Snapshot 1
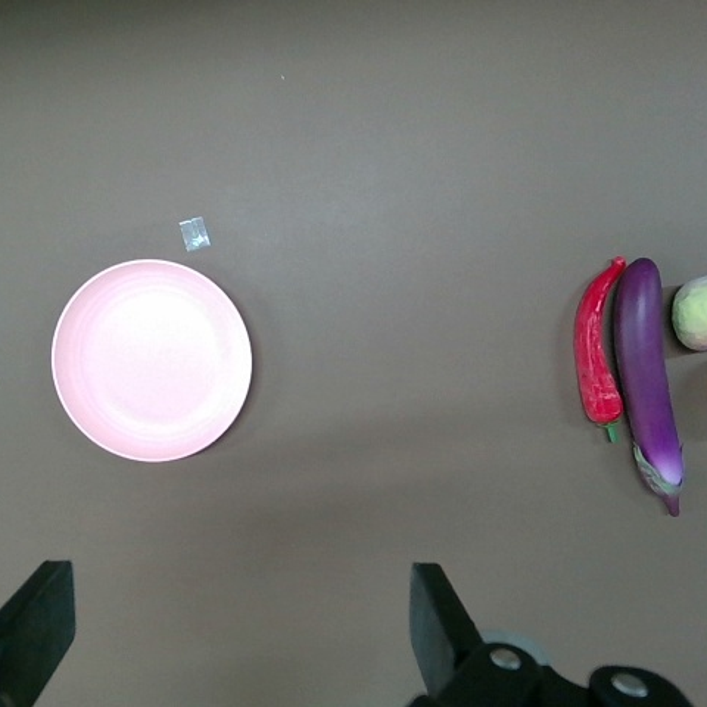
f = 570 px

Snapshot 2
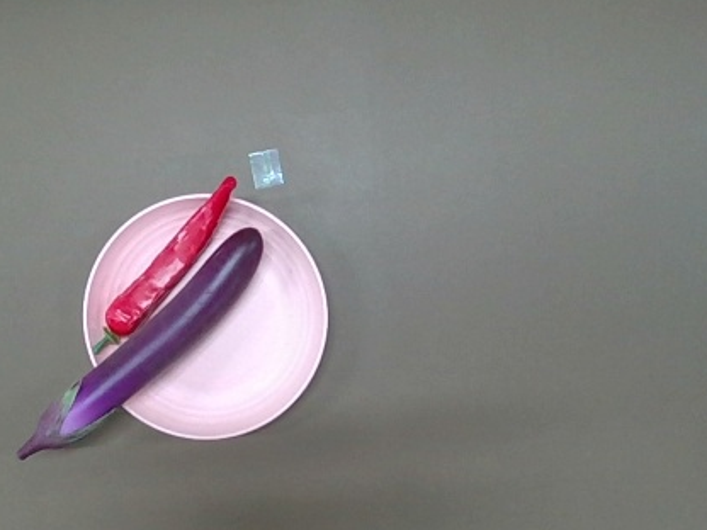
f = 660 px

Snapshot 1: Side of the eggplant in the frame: right.
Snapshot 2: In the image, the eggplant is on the left.
